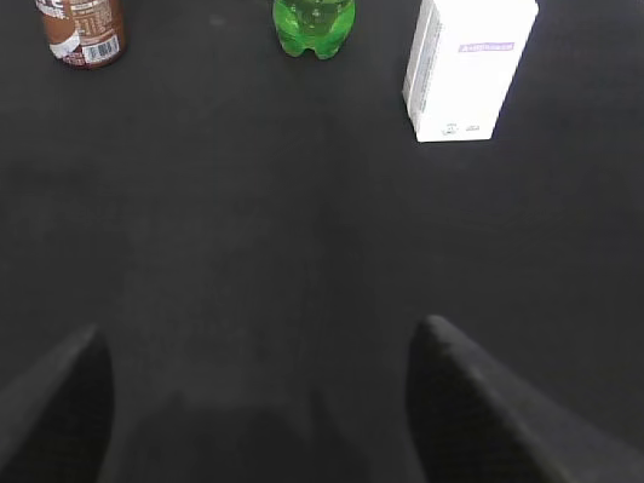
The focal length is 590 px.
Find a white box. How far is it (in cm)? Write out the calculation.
Pixel: (475, 23)
Opposite edges: (413, 46), (516, 68)
Size in the image = √((516 - 413)² + (68 - 46)²) = 105 px
Actual size ≈ 6.2 cm
Depth = focal length × actual size / size in the image = 590 × 6.2 / 105 = 34.8 cm
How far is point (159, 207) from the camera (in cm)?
34.6
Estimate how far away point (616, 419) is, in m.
0.266
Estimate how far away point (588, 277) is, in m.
0.309
